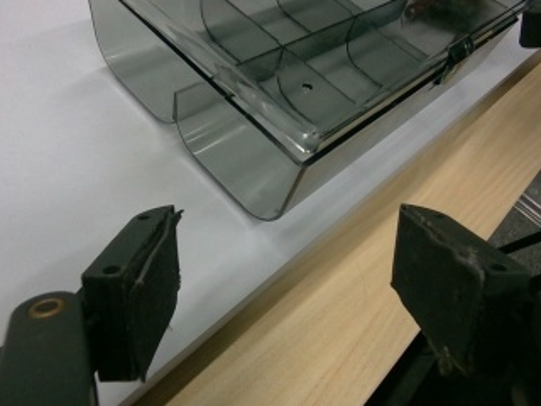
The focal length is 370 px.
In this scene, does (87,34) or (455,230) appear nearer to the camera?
(455,230)

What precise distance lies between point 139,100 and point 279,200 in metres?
0.09

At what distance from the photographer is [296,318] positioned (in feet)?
0.49

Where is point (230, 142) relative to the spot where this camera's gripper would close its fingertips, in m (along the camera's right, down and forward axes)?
(-0.020, -0.028, 0.014)

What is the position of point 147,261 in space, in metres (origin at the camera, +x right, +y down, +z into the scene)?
(-0.025, 0.012, 0.075)

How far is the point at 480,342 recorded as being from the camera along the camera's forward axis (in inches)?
2.48

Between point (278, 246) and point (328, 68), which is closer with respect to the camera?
point (278, 246)

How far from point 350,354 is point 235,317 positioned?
48 mm

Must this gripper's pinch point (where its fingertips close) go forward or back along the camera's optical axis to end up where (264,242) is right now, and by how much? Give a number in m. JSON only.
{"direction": "forward", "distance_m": 0.028}

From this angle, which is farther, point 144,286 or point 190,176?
point 190,176

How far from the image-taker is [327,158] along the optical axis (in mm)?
115

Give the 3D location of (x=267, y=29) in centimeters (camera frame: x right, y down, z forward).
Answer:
(-0.2, -10.4, 21.9)

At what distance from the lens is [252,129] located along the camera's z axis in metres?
0.11

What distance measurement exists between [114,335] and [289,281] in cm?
9.9

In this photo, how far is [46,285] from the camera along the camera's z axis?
4.53 inches

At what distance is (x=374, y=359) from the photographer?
14.8 centimetres

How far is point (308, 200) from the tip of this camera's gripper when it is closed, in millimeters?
46

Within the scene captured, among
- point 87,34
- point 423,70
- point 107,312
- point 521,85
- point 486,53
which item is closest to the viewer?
point 107,312

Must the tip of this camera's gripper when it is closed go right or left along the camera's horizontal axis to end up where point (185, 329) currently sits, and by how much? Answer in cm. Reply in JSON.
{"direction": "left", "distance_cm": 3.4}

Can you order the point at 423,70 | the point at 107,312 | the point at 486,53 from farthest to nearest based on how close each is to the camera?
1. the point at 486,53
2. the point at 423,70
3. the point at 107,312

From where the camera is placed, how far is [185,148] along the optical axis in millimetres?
158

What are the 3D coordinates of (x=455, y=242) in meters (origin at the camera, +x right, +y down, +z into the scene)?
(0.035, 0.008, 0.071)

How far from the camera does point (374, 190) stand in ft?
0.56

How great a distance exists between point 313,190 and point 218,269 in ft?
0.15

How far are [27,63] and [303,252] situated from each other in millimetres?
151

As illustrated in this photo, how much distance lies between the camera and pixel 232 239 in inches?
5.50

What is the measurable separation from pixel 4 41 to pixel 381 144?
18.9 cm
